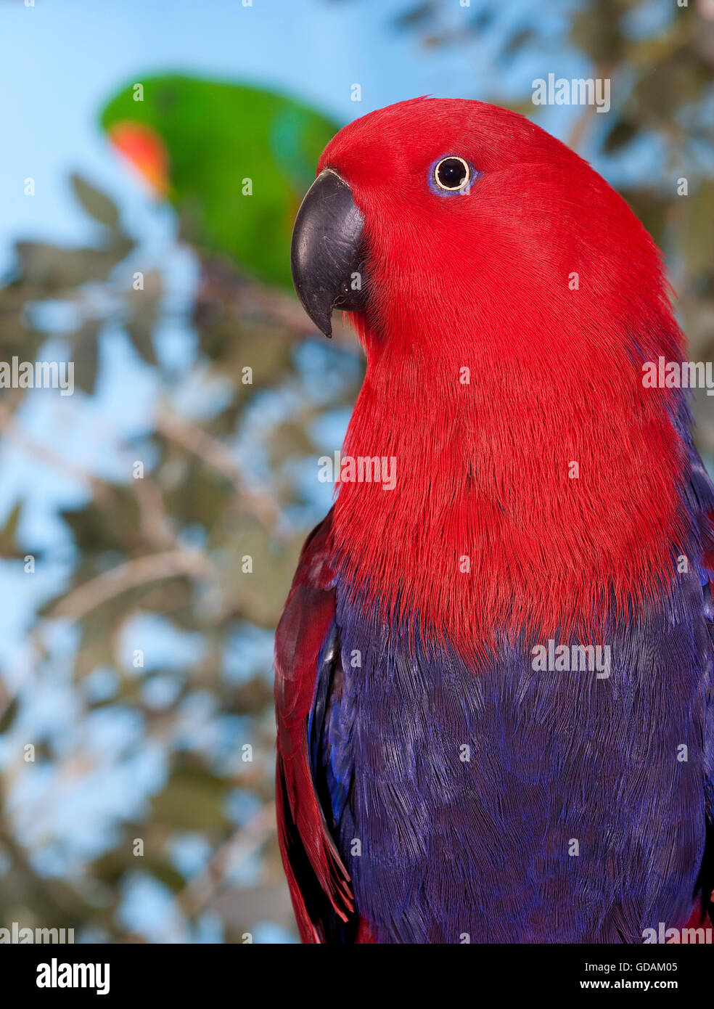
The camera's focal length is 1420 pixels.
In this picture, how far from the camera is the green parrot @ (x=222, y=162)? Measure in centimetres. 47.3 centimetres
